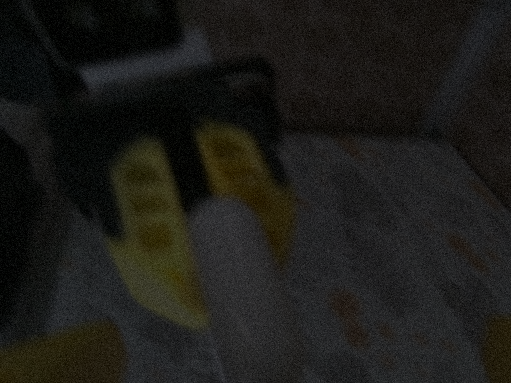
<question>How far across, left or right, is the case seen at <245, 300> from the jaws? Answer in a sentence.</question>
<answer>It's 15 mm to the left.</answer>
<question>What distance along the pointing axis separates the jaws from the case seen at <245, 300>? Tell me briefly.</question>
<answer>Approx. 13 mm.</answer>
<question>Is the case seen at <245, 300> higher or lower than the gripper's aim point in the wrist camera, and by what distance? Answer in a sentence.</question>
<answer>Go 1 mm up.</answer>
